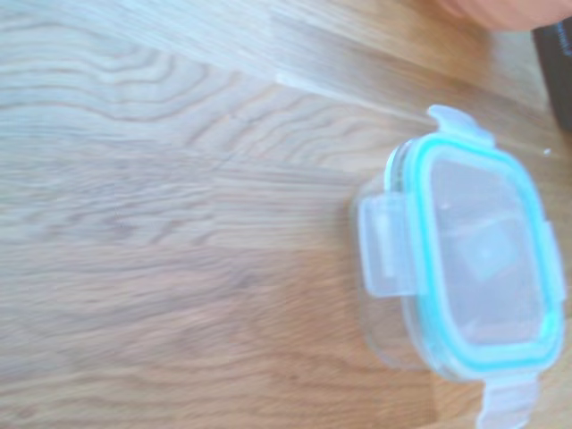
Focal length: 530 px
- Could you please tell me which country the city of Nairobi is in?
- Kenya
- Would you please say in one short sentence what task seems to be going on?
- The camera seems to be approaching a food container, perhaps to pick it up or open it, though the photo doesn't make the task certain.
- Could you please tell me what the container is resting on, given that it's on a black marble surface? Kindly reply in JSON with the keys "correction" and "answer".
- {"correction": "The surface is not black marble.", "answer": "The container is resting on a brown wooden surface."}
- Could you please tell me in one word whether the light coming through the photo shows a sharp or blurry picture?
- Blurry
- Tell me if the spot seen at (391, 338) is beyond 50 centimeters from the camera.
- No
